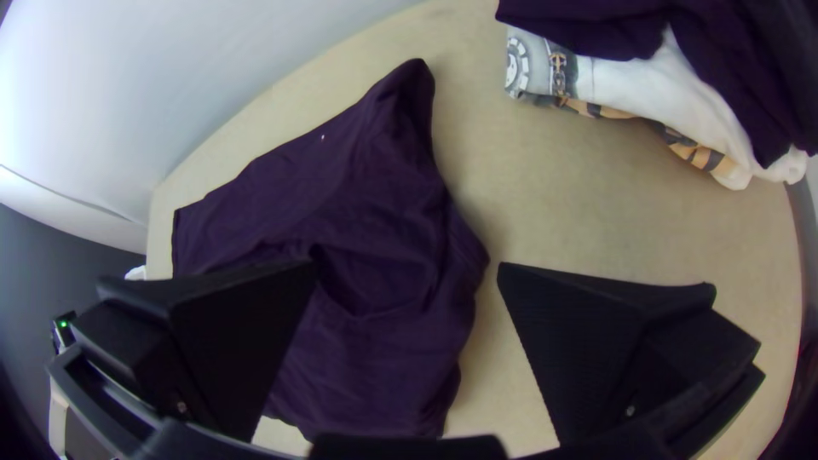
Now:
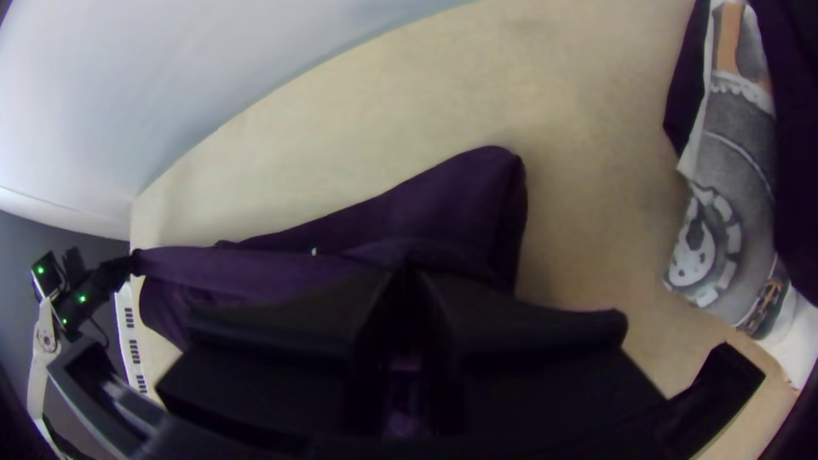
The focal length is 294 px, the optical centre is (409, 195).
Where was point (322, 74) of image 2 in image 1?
[328, 56]
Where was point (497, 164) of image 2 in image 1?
[413, 65]
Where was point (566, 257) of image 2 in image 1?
[456, 103]
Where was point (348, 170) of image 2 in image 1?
[344, 95]
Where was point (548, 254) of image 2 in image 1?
[447, 103]
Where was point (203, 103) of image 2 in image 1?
[240, 86]
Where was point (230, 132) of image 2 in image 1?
[262, 101]
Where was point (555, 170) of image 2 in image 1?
[448, 69]
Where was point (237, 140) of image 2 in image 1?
[268, 103]
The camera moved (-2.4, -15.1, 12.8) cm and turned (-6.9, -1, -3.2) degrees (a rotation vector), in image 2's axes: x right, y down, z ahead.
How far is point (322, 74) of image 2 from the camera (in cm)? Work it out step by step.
Match in image 1: (328, 56)
Lens distortion: too large to triangulate
Depth ≈ 23.5 cm
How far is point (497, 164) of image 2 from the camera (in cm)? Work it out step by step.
Match in image 1: (413, 65)
Lens distortion: too large to triangulate
Depth ≈ 13.4 cm
